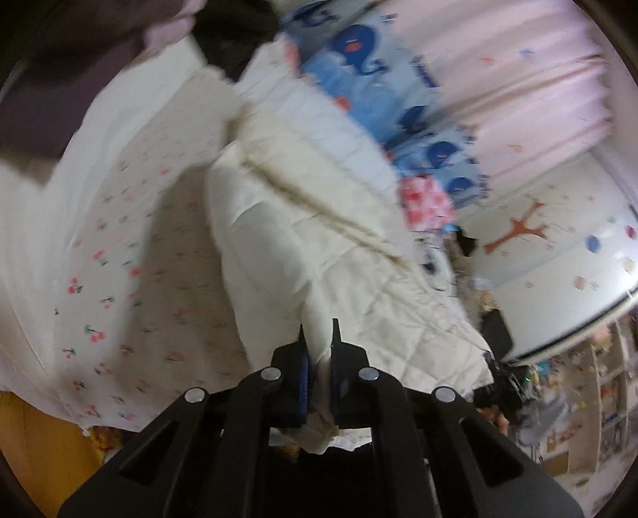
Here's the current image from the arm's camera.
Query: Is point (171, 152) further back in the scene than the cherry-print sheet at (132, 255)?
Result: Yes
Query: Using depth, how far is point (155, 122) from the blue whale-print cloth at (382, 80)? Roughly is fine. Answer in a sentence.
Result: The segment joining point (155, 122) and the blue whale-print cloth at (382, 80) has a length of 104 cm.
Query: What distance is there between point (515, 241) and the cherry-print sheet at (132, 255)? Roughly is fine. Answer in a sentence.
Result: As the crow flies, point (515, 241) to the cherry-print sheet at (132, 255) is 212 cm.
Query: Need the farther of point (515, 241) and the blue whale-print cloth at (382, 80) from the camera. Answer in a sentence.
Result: Comparing how far point (515, 241) and the blue whale-print cloth at (382, 80) are from the camera, the farther is point (515, 241).
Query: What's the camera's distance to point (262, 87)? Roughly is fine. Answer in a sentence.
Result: The estimated depth of point (262, 87) from the camera is 58 cm.
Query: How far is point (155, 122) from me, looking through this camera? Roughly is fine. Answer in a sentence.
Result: The distance from the camera to point (155, 122) is 25 cm.
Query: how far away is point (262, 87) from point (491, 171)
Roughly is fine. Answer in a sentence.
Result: The distance of point (491, 171) from point (262, 87) is about 151 cm.
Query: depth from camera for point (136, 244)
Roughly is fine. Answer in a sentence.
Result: The camera is separated from point (136, 244) by 19 cm.
